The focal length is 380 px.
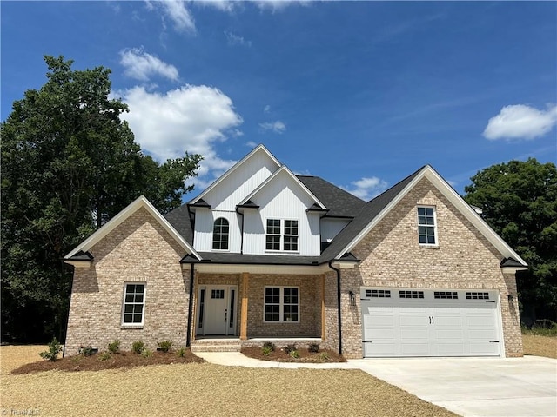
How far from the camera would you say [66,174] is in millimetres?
23547

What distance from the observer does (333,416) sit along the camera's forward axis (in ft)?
24.6

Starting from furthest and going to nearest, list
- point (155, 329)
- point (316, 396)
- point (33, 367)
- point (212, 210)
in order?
point (212, 210), point (155, 329), point (33, 367), point (316, 396)

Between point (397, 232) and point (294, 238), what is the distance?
4842 mm

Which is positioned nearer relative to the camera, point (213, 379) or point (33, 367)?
point (213, 379)

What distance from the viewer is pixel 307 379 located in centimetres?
1071

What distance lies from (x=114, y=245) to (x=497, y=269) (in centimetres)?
1592

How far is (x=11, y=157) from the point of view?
74.7ft

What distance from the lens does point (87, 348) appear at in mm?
14156

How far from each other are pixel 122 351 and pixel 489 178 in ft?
118

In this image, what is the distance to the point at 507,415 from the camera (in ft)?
25.1

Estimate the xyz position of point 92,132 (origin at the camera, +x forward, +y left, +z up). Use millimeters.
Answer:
(23938, 11730, 4807)

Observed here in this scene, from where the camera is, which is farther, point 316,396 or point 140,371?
point 140,371

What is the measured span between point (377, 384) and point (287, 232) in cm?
905

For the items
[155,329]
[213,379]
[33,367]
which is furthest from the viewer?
[155,329]

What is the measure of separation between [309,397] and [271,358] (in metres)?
5.31

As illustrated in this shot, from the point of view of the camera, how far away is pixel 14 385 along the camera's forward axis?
1038 centimetres

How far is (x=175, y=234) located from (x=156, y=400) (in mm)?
7957

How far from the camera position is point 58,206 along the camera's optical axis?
22812 millimetres

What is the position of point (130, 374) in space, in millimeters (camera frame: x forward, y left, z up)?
(11445, 4453, -5031)

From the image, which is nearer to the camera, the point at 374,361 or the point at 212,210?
the point at 374,361

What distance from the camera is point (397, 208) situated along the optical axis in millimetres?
15922

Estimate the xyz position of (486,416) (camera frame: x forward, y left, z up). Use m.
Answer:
(7.53, -4.12, -4.14)
